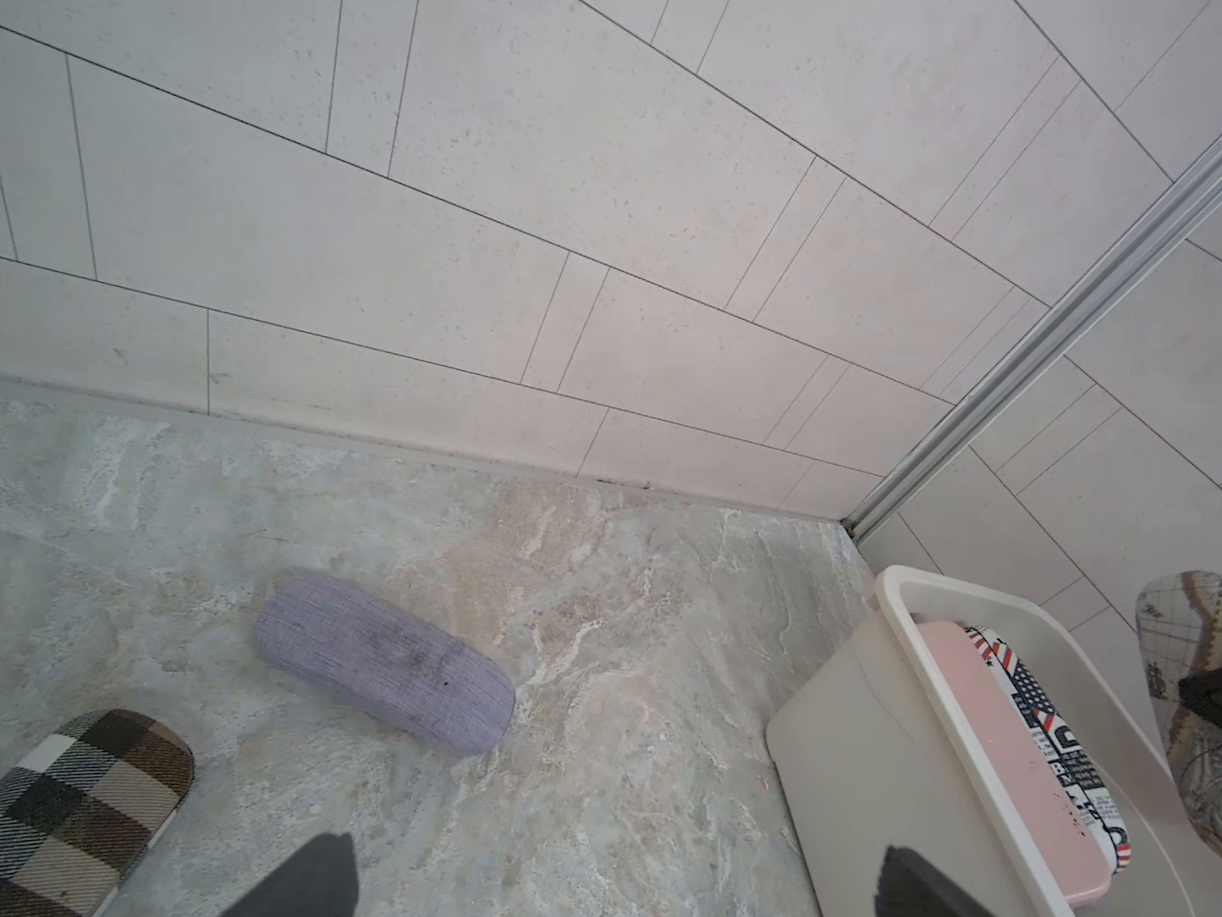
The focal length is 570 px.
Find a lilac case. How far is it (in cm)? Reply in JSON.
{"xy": [383, 675], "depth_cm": 33.2}
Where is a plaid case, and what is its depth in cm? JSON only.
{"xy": [19, 869], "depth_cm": 21.6}
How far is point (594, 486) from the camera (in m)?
0.584
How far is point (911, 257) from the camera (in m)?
0.541
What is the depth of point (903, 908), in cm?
8.4
